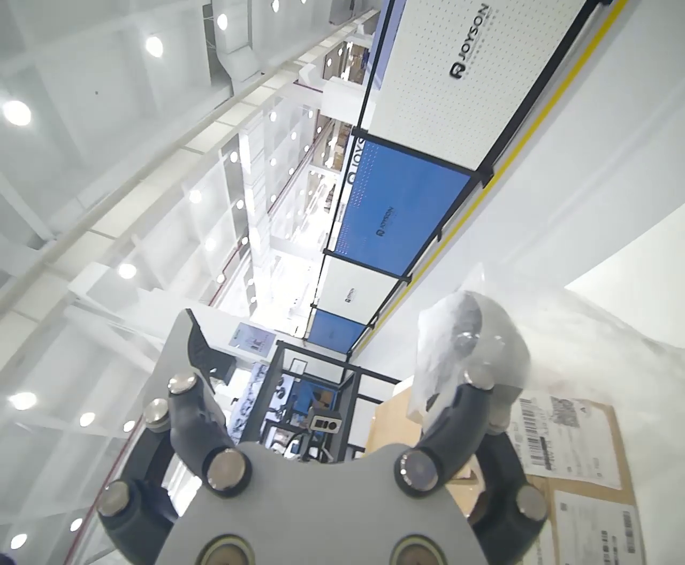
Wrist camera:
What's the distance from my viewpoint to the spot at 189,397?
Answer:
Estimated at 2.9 in.
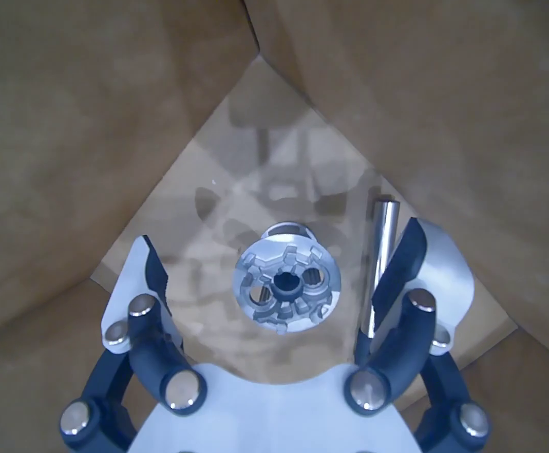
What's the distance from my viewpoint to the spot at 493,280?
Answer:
Estimated at 6.0 in.
